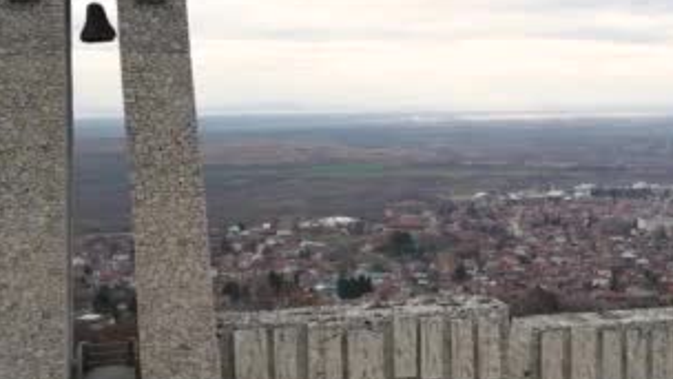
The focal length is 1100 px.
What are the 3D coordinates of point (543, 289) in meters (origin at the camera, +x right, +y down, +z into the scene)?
(5.33, 2.57, 28.05)

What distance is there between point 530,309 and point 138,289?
10.7 meters

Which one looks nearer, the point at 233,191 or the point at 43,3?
the point at 43,3

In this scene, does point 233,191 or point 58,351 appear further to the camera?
point 233,191

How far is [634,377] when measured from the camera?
54.6 ft

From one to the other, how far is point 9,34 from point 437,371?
7481 mm

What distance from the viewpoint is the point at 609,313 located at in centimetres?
1755

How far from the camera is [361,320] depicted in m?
16.1

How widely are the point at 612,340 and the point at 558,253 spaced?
23.8 metres

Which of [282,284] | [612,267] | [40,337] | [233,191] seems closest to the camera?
[40,337]

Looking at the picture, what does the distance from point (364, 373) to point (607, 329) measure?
3.78 m

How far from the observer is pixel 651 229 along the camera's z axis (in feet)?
160

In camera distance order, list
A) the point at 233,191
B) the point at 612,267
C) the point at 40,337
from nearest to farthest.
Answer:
the point at 40,337
the point at 612,267
the point at 233,191

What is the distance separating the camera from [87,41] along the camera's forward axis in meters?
15.8

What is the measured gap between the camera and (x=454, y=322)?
53.2 feet

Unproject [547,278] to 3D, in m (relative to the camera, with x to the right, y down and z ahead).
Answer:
(6.40, 2.69, 32.95)

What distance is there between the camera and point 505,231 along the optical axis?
161ft

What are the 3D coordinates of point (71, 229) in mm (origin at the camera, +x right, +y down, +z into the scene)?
(-3543, 539, 15347)

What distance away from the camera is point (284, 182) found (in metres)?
75.7

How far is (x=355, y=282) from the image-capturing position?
2929cm

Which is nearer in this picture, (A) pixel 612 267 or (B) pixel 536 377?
(B) pixel 536 377

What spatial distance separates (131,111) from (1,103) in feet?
5.31

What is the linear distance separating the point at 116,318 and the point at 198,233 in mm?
7892
